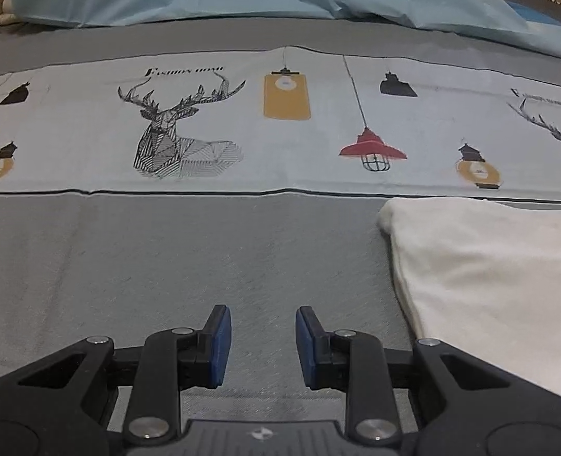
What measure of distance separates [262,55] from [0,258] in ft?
1.613

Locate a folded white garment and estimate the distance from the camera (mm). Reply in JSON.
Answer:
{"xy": [540, 289], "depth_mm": 319}

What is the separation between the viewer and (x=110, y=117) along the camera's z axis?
19.23 inches

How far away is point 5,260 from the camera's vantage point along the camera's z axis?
33.9 centimetres

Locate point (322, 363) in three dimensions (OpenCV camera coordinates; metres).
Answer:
(0.011, 0.036, 0.098)

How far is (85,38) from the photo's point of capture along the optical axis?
669 mm

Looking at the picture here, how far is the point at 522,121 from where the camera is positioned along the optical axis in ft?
1.721

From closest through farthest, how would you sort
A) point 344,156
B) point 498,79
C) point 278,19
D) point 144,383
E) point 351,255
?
point 144,383 → point 351,255 → point 344,156 → point 498,79 → point 278,19

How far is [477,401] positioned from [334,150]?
0.408m

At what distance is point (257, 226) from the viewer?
1.244ft

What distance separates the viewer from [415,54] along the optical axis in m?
0.636

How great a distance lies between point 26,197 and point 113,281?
18.1 cm

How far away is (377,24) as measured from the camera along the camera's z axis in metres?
0.714

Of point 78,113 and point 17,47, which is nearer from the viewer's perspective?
point 78,113

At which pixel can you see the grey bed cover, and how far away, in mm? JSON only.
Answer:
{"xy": [40, 267], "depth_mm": 337}

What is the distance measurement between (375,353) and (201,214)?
31.4cm

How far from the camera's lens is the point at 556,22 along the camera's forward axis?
89.5cm

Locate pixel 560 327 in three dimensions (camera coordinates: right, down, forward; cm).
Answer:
(26.7, 9.5, 29.2)

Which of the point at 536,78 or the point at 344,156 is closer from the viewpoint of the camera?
the point at 344,156
